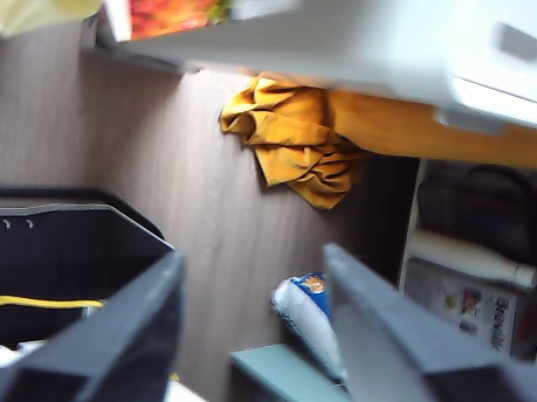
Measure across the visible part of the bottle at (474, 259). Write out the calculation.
Actual size ≈ 6.9 cm
Endpoints: (469, 275), (479, 245)
Size in pixels = √((479 − 469)² + (275 − 245)²) = 32 px
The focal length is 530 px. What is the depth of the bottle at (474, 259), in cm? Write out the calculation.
Distance = focal length × actual size ÷ size in pixels = 530 × 6.9 ÷ 32 = 114.3 cm
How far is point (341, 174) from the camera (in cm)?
126.9
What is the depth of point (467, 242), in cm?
117.9
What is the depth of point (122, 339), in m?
0.088
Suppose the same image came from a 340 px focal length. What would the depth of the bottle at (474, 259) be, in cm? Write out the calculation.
Distance = focal length × actual size ÷ size in pixels = 340 × 6.9 ÷ 32 = 73.3 cm
